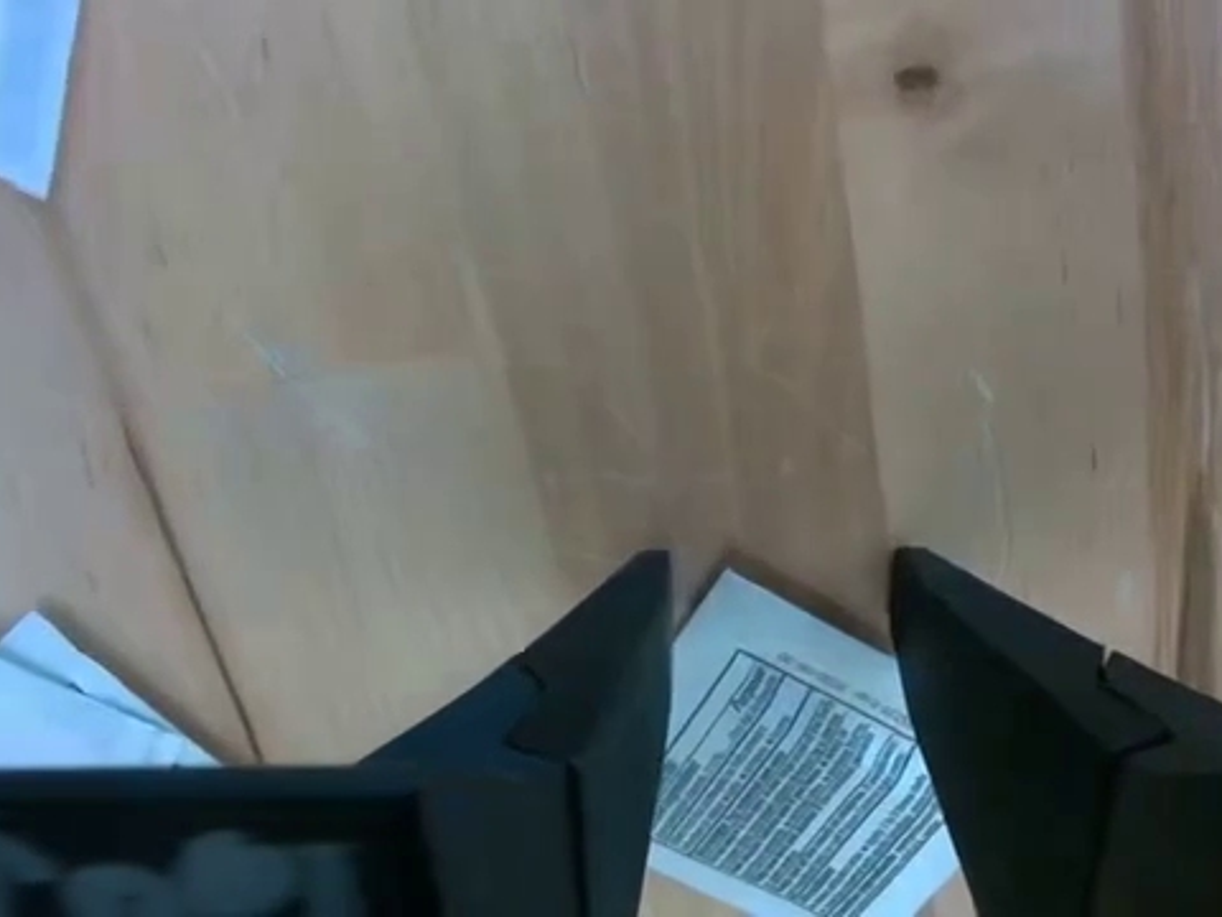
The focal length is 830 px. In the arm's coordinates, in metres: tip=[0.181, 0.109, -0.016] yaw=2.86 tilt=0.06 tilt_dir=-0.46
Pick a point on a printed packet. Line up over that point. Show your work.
Printed packet: pixel (790, 750)
Going straight down, the gripper lands at: (804, 593)
Gap right in the picture ≈ -0.001 m
Gap up in the picture ≈ -0.021 m
Picture right, in the arm's axes = (cos(yaw), sin(yaw)) = (cos(2.86), sin(2.86)) = (-0.961, 0.278)
Picture up, in the arm's axes = (-sin(yaw), cos(yaw)) = (-0.278, -0.961)
Move = gap right * picture right + gap up * picture up = -0.001 * (-0.961, 0.278) + (-0.021) * (-0.278, -0.961) = (0.007, 0.020) m
New position = tip + move = (0.181, 0.109) + (0.007, 0.020) = (0.188, 0.129) m
Distance to move = sqrt(0.007^2 + 0.020^2) = 0.021 m
Lined up to begin with (within 0.02 m)? 0.021 >= 0.02, so no
